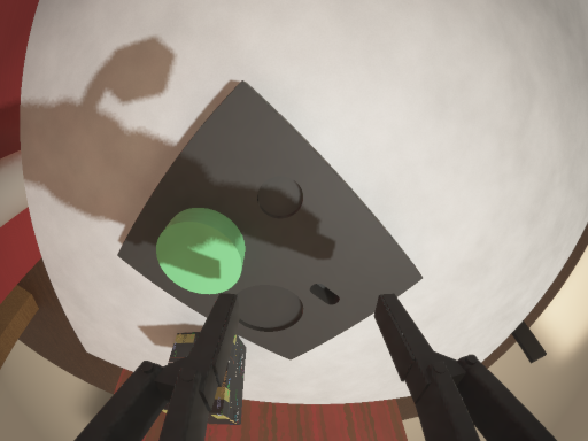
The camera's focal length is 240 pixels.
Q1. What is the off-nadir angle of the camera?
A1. ~28°

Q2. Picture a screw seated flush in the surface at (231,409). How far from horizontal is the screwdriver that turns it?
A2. ~0°

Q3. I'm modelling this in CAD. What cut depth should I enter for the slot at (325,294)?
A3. ~1.6 cm

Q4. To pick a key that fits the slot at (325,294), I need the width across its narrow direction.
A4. ~1.1 cm

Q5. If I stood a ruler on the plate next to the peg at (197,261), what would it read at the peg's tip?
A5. ~1.7 cm

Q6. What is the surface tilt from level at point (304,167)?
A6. ~0°

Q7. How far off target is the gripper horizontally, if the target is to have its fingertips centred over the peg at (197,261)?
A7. ~6.1 cm

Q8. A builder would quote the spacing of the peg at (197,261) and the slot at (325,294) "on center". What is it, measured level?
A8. ~9.0 cm

